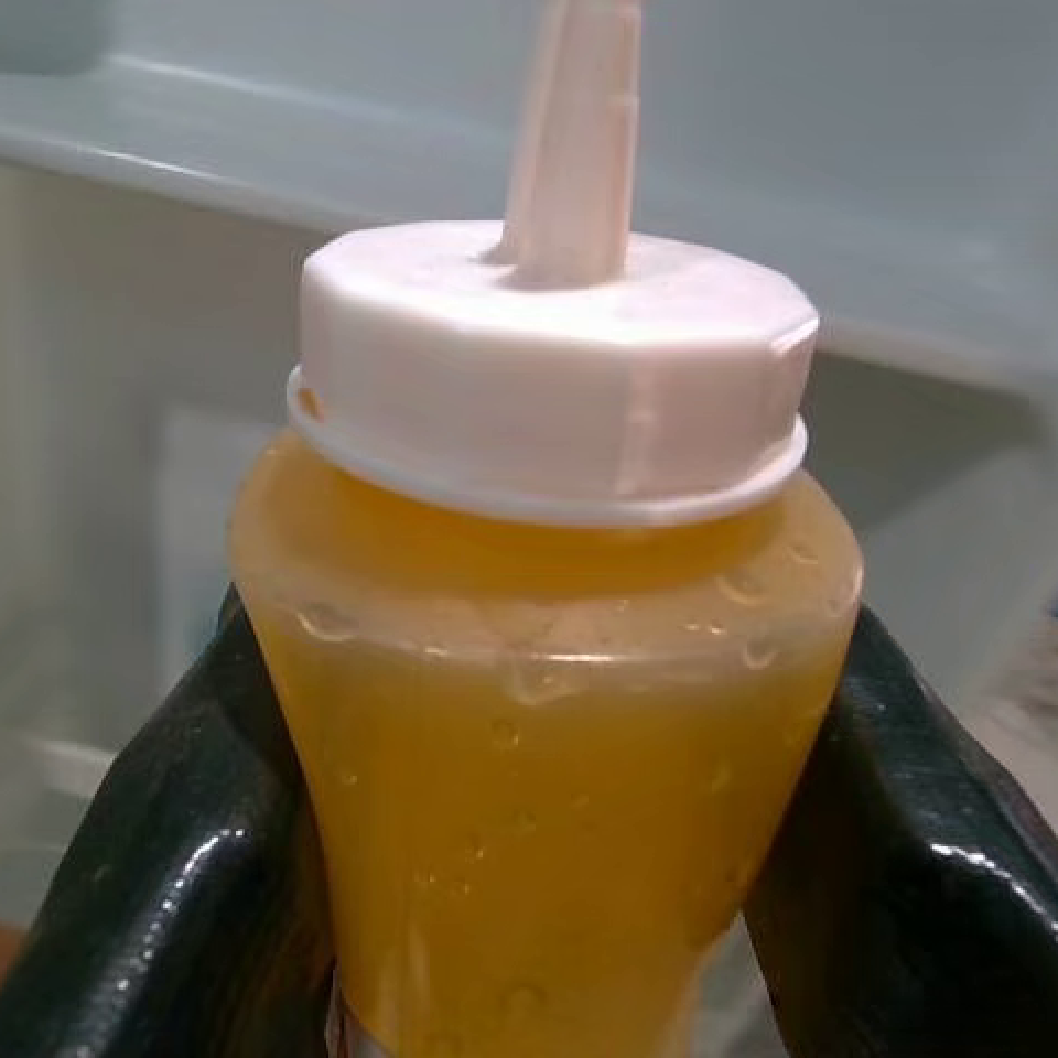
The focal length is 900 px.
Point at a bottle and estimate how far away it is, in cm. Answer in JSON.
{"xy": [549, 578], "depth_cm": 5.6}
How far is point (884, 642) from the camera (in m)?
0.068
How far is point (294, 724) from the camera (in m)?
0.061
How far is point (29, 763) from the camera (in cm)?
31.4
